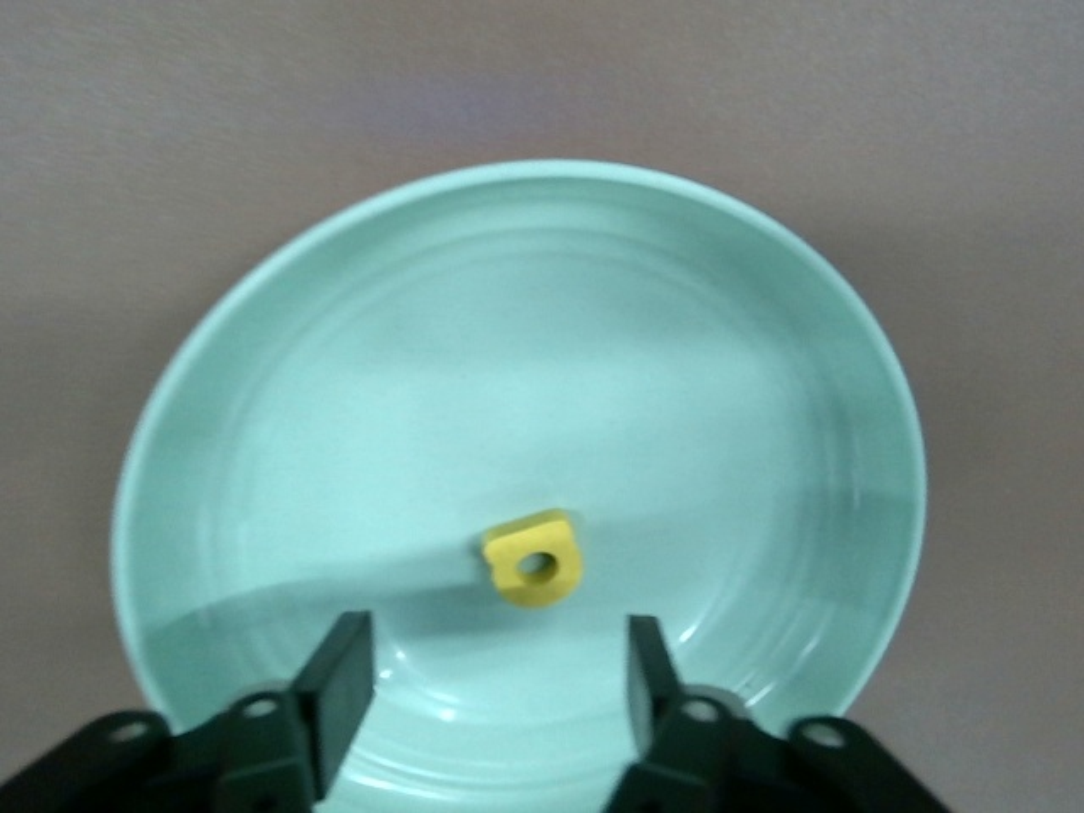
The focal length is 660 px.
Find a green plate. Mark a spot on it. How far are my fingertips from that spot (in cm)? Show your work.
Where the fingertips would meet: at (503, 647), depth: about 16.4 cm
Green plate: at (498, 342), depth: about 16.1 cm
Forward = object depth - fingertip depth = 16.1 - 16.4 = -0.3 cm
Right of the fingertips: about -0.1 cm
Down from the fingertips: about -7.6 cm
Distance = sqrt(forward^2 + right^2 + down^2) = sqrt((-0.3)^2 + (-0.1)^2 + (-7.6)^2) = 7.6 cm
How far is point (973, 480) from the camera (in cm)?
20.3
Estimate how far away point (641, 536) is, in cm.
18.5
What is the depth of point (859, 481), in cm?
17.7
